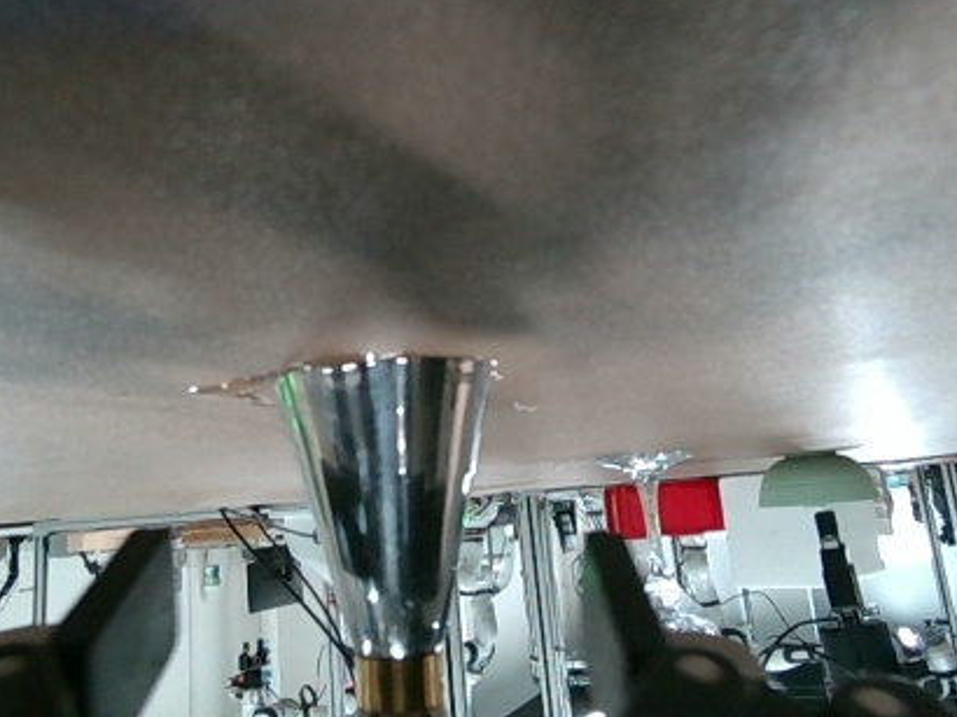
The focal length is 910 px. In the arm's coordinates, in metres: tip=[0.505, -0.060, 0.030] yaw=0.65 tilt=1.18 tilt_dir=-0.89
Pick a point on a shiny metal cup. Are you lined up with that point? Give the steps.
Shiny metal cup: at (386, 498)
Going straight down, the gripper lands at: (359, 392)
Offset right in the picture ≈ 0.005 m
Offset up in the picture ≈ 0.021 m, after correcting for the viewing angle (in raw pixels, the point is below the landing spot)
Picture right, in the arm's axes = (cos(yaw), sin(yaw)) = (cos(0.65), sin(0.65)) = (0.796, 0.605)
Picture up, in the arm's axes = (-sin(yaw), cos(yaw)) = (-0.605, 0.796)
Move = offset right × picture right + offset up × picture up = 0.005 × (0.796, 0.605) + 0.021 × (-0.605, 0.796) = (-0.009, 0.020) m
Target = tip + move = (0.505, -0.060) + (-0.009, 0.020) = (0.496, -0.040) m
Distance to move = √((-0.009)² + 0.020²) = 0.022 m
Lined up (within 0.02 m)? 0.022 ≥ 0.02, so no
